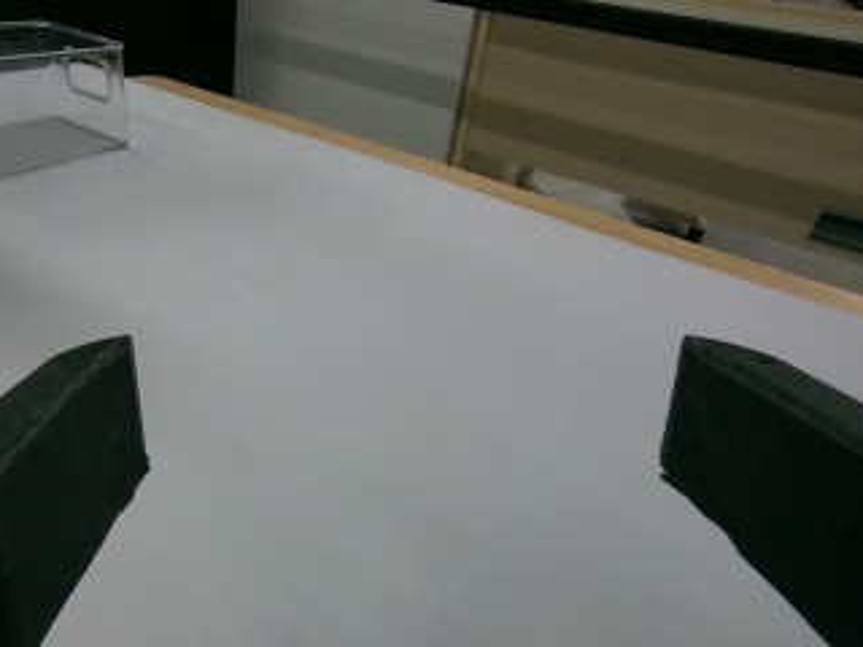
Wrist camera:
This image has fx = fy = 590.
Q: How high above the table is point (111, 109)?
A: About 3.0 cm.
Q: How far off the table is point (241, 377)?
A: About 0.0 cm.
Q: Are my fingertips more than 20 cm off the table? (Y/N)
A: N.
